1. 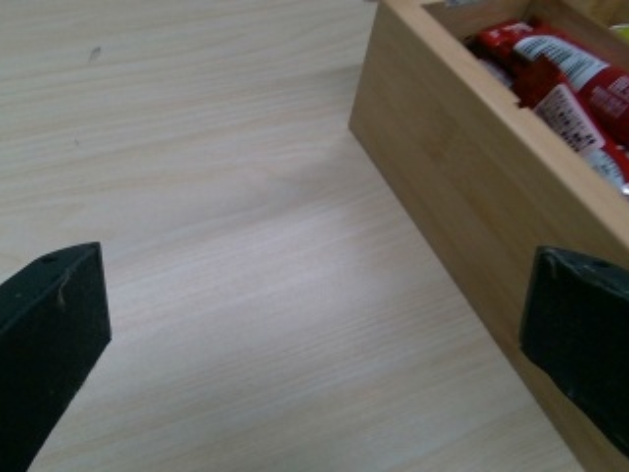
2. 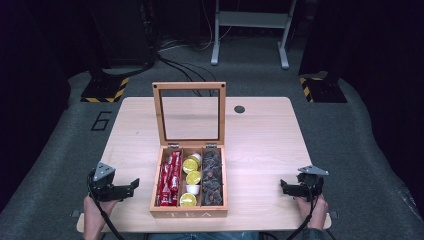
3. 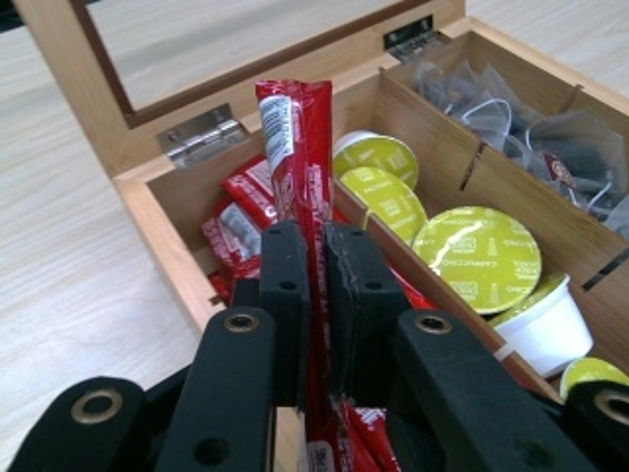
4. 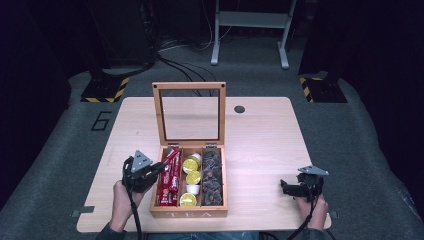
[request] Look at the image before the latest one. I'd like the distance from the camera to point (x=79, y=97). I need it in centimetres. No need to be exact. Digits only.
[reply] 17
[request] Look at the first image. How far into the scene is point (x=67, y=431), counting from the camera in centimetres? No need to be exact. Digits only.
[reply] 14
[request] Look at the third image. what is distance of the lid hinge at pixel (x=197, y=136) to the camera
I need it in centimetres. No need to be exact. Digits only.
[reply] 20
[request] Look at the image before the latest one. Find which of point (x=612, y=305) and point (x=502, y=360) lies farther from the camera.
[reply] point (x=612, y=305)
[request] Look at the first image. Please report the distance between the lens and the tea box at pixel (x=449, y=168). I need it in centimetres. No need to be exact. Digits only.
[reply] 18
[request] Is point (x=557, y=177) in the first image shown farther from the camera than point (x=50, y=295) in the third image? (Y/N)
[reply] N.
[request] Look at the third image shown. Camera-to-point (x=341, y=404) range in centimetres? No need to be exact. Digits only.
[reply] 9
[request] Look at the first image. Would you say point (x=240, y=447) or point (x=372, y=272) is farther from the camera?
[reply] point (x=372, y=272)
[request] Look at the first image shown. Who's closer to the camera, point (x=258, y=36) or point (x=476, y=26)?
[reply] point (x=476, y=26)
